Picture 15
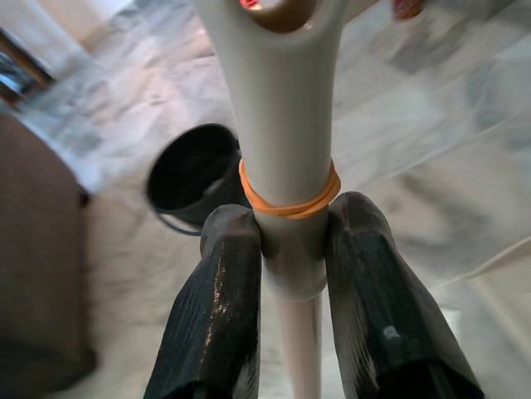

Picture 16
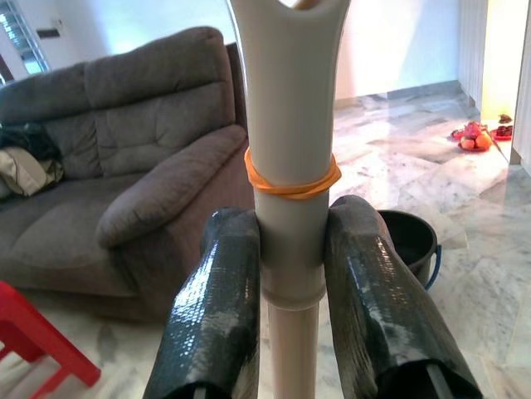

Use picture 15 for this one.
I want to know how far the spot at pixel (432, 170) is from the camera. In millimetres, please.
890 mm
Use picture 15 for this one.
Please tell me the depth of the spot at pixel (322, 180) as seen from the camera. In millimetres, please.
76 mm
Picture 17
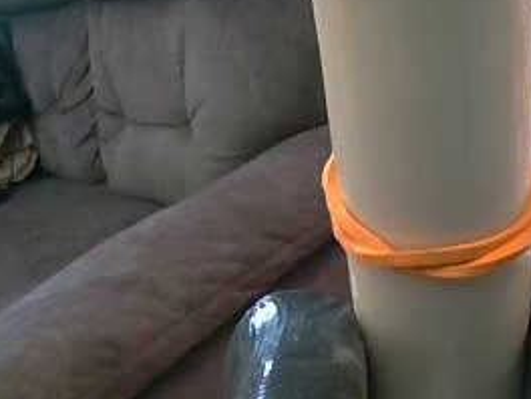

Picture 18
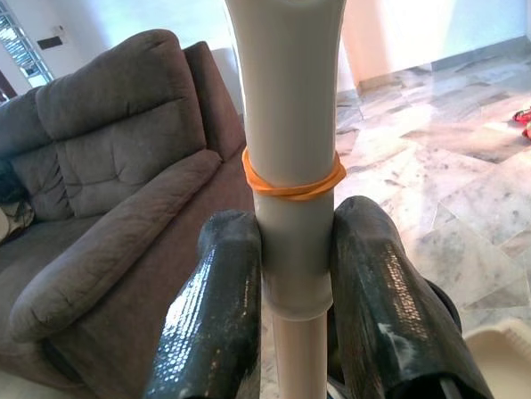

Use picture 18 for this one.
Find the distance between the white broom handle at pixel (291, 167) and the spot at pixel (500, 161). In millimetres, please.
1612 mm
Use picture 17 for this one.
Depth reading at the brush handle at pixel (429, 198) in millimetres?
77 mm
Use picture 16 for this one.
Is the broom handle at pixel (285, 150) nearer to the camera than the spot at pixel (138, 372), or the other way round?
The broom handle at pixel (285, 150)
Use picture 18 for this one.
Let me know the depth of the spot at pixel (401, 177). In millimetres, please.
1577 mm
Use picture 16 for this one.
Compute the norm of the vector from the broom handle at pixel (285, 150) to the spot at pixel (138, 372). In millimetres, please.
1230 mm
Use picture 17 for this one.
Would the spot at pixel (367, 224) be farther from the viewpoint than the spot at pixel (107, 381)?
No
